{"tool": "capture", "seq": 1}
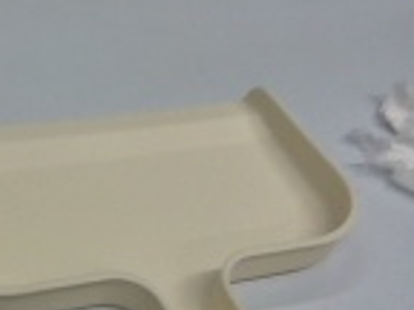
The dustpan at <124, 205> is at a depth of 25.8 cm.
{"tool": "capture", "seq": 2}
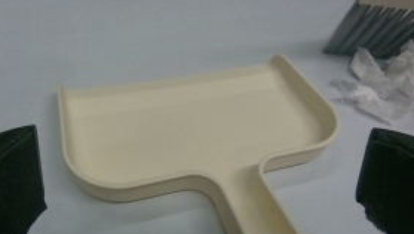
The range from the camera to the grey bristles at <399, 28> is 27.5 cm.
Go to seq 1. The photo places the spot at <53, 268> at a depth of 22.6 cm.
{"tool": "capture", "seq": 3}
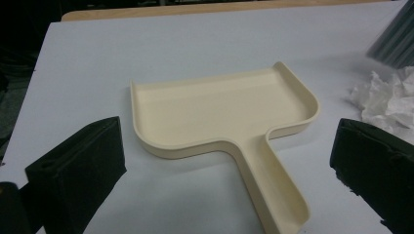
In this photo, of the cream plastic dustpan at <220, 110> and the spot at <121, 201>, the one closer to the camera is the spot at <121, 201>.
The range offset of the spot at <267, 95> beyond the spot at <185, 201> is 8.1 cm.
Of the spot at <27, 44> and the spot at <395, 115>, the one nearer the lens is the spot at <395, 115>.
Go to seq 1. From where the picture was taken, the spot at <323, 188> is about 28.4 cm away.
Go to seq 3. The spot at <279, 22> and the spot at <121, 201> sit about 36.8 cm from each other.
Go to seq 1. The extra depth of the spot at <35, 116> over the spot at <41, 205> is 4.2 cm.
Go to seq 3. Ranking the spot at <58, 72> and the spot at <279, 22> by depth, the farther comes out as the spot at <279, 22>.
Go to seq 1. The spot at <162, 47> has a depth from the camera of 36.0 cm.
